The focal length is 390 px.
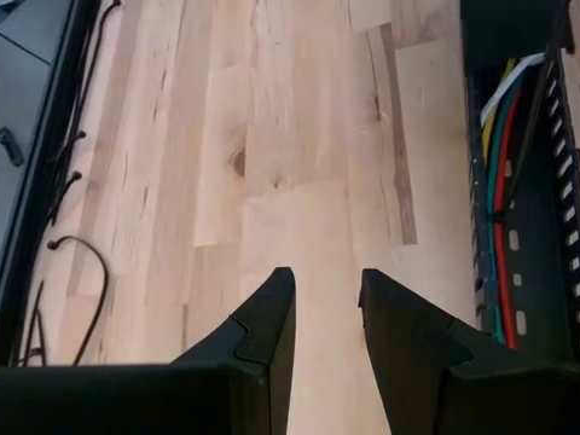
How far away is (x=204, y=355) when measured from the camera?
0.199ft

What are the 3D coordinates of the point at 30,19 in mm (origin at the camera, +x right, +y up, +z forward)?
(-1470, 1121, 2237)

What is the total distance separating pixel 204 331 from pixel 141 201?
141mm

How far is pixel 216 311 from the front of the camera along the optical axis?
29.6cm

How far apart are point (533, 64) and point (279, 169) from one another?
0.189 metres

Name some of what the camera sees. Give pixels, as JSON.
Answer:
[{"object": "cables", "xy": [498, 181]}]

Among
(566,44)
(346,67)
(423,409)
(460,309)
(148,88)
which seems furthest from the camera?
(148,88)

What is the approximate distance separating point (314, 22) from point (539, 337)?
311 millimetres

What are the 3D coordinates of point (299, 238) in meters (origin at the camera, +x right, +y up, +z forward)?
(0.007, -0.016, 0.293)

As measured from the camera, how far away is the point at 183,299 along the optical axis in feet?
1.017

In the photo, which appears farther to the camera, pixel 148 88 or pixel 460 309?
pixel 148 88

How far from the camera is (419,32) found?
317 mm

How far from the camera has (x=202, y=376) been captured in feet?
0.115

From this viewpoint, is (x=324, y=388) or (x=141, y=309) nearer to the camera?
(x=324, y=388)

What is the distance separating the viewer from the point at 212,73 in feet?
1.265

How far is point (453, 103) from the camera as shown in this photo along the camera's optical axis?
0.287m

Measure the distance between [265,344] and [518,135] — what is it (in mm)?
255

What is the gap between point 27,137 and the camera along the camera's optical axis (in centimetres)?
193.4
